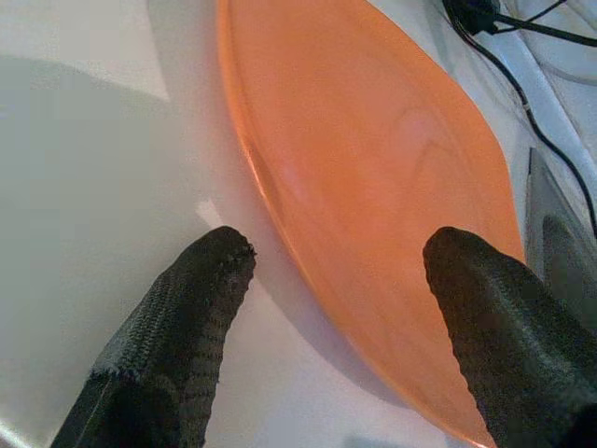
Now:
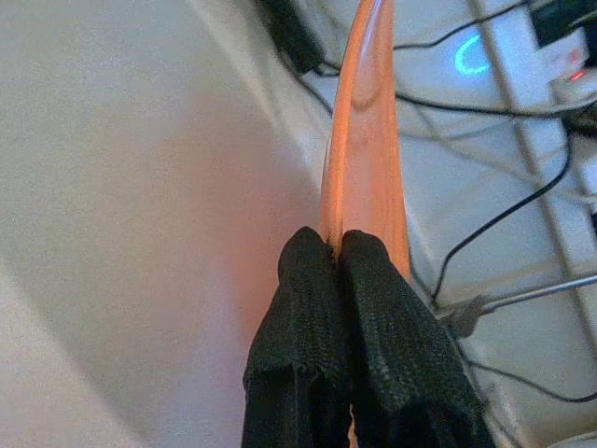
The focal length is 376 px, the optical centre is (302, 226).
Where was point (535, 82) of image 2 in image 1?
out of view
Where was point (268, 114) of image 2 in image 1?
hidden
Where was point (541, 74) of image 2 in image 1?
out of view
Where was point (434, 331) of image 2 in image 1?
on the gripper
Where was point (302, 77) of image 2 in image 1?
[472, 39]
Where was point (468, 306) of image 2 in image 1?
out of view
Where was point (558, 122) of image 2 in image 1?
out of view
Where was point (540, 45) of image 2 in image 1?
out of view
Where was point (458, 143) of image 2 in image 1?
out of view
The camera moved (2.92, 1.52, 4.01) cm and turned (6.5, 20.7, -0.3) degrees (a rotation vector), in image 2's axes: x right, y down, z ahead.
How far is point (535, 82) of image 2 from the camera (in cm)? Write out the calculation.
Match in image 1: out of view, so can't triangulate
Depth by eye ≈ 42.2 cm
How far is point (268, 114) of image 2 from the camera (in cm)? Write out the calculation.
Match in image 1: hidden, so can't triangulate
Depth by eye ≈ 30.7 cm
